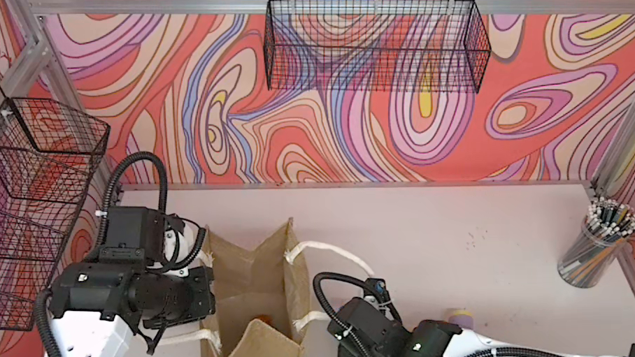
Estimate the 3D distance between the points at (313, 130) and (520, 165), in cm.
50.8
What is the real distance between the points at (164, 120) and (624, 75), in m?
0.968
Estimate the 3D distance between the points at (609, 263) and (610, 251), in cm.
4.7
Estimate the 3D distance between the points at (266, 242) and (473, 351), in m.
0.393
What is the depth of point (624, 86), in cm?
107.0
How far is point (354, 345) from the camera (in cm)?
62.8
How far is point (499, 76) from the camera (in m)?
1.035
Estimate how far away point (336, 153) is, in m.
1.197
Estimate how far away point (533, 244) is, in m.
1.127
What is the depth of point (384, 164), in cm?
123.1
